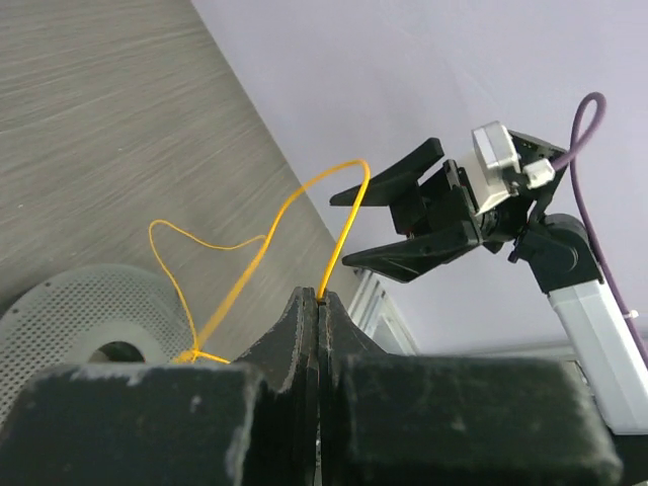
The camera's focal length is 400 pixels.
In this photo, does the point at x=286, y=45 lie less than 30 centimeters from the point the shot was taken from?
nope

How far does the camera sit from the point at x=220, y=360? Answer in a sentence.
The distance from the camera to the point at x=220, y=360 is 51.3 centimeters.

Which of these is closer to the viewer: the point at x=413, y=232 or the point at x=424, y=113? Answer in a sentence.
Of the two, the point at x=413, y=232 and the point at x=424, y=113, the one nearest the camera is the point at x=413, y=232.

